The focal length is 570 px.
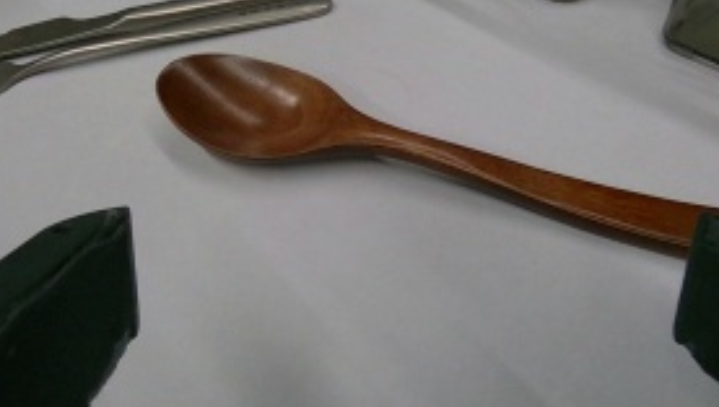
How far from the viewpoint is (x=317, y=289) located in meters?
0.146

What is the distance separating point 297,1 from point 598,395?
0.590ft

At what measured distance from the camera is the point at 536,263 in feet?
0.471

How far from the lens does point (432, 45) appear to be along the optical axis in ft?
0.670

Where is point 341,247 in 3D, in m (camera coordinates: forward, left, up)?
(0.154, 0.005, -0.012)

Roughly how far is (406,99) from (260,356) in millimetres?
96

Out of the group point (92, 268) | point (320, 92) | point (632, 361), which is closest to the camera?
point (92, 268)

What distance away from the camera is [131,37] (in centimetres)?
22.7

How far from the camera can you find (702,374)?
12.2cm

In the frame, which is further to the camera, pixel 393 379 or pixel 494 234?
pixel 494 234

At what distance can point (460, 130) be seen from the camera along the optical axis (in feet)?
0.575

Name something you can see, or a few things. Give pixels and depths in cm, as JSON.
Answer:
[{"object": "wooden spoon", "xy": [343, 128], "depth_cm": 16.9}]

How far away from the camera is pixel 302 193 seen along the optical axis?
0.550 feet

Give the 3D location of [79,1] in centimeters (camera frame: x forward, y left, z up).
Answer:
(25.7, 13.2, 9.5)

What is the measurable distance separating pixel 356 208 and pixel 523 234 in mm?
46

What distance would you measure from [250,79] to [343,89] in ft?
0.108

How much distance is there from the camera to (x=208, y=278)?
153 mm

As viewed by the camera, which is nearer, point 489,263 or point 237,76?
point 489,263
